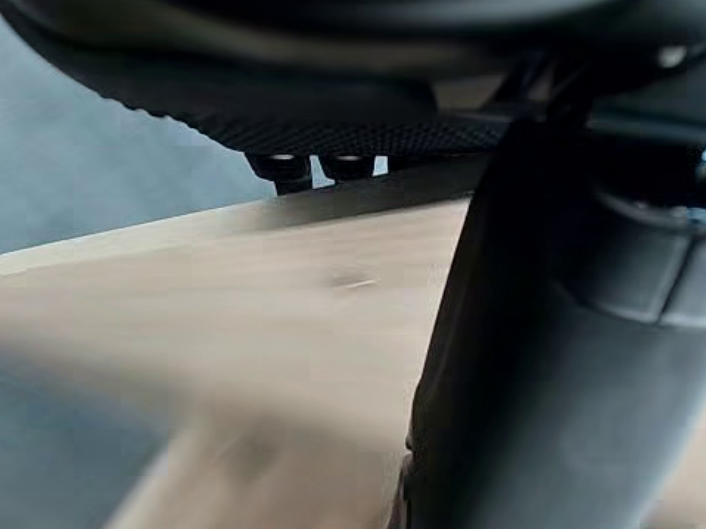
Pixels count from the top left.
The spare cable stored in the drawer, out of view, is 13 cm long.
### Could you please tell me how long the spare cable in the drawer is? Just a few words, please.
13 cm

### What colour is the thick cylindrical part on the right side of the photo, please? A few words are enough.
Black or dark grey

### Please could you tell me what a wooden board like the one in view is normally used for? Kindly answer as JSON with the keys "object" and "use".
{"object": "wooden board", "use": "building things such as furniture, shelves or frames"}

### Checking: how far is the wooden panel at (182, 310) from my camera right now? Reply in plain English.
The scene depth at the wooden panel at (182, 310) is 16.1 cm.

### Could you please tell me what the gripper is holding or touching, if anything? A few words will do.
Nothing that can be clearly seen

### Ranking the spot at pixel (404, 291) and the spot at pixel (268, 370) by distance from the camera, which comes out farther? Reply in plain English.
Checking the spot at pixel (404, 291) against the spot at pixel (268, 370), the farther from the camera turns out to be the spot at pixel (268, 370).

